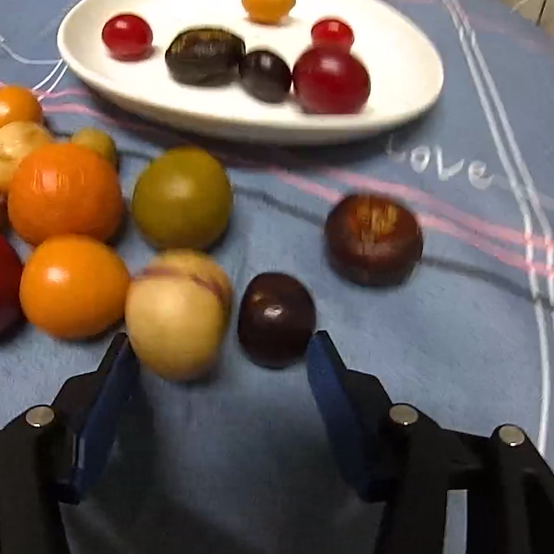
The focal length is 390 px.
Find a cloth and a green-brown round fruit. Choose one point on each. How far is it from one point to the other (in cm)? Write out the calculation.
Cloth: at (542, 313), depth ≈ 13.0 cm
Green-brown round fruit: at (183, 197), depth ≈ 13.2 cm
Gap in the image plane ≈ 16.8 cm
Depth gap = 13.2 - 13.0 = 0.2 cm
Straight-line distance = √(gap in the image plane² + depth gap²) = √(16.8² + 0.2²) = 16.8 cm
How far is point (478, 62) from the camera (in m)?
0.254
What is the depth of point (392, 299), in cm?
14.1
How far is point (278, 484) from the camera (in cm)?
10.3
